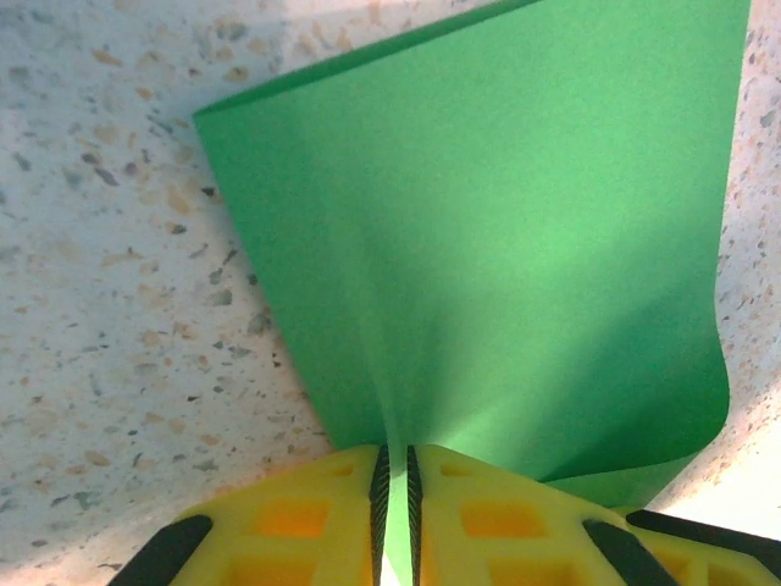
Find the gripper-frame vertical offset from the pointing axis to the paper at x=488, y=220. [centimeters] Just the number. Count up as positive. 4.8
Compared with the jaws, is the paper on the left or the right? right
Depth estimate for the paper, please. [centimeters] Just the number. 7.8
